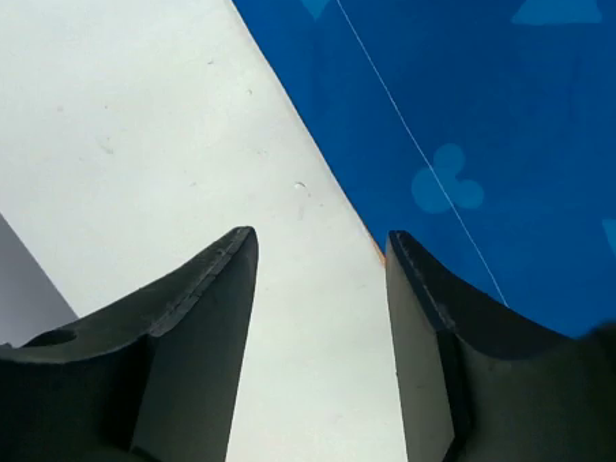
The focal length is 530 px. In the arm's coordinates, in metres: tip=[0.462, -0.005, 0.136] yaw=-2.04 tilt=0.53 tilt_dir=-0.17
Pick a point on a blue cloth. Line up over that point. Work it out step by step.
Blue cloth: at (517, 98)
Spot straight below the gripper: (370, 129)
Error right in the picture ~ 0.065 m
Error up in the picture ~ 0.018 m
Picture right, in the arm's axes = (cos(yaw), sin(yaw)) = (cos(-2.04), sin(-2.04)) = (-0.452, -0.892)
Picture up, in the arm's axes = (-sin(yaw), cos(yaw)) = (0.892, -0.452)
Move = error right * picture right + error up * picture up = 0.065 * (-0.452, -0.892) + 0.018 * (0.892, -0.452) = (-0.013, -0.066) m
Goal = tip + move = (0.462, -0.005) + (-0.013, -0.066) = (0.449, -0.071) m
Length of the move = sqrt((-0.013)**2 + (-0.066)**2) = 0.067 m
Lined up to begin with (within 0.02 m)? 0.067 >= 0.02, so no
